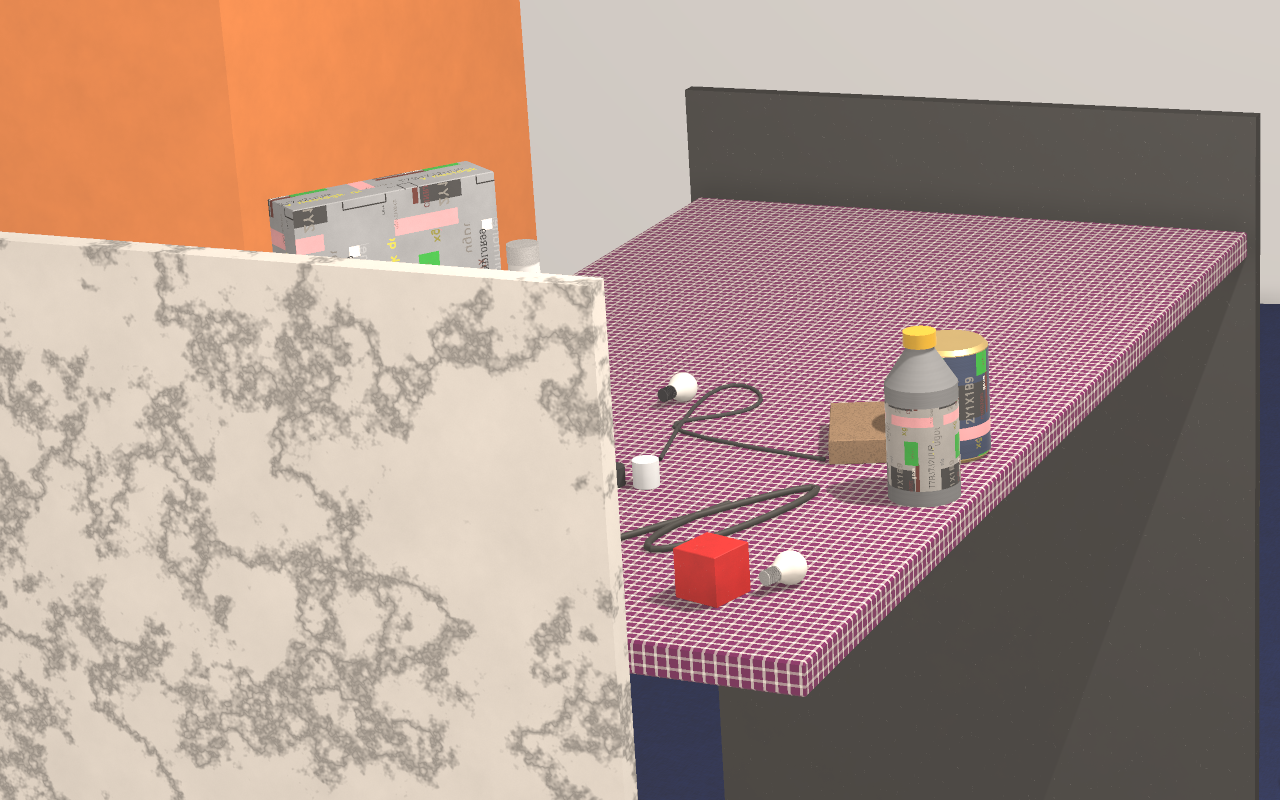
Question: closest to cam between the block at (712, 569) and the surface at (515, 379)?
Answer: the surface at (515, 379)

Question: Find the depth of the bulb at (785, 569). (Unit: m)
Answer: 2.66 metres

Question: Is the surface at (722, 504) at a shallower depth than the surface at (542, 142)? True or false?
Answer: true

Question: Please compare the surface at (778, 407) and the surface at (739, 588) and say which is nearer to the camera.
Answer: the surface at (739, 588)

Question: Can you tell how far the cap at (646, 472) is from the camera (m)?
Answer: 2.91 metres

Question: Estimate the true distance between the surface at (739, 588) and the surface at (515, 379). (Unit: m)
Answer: 0.57 metres

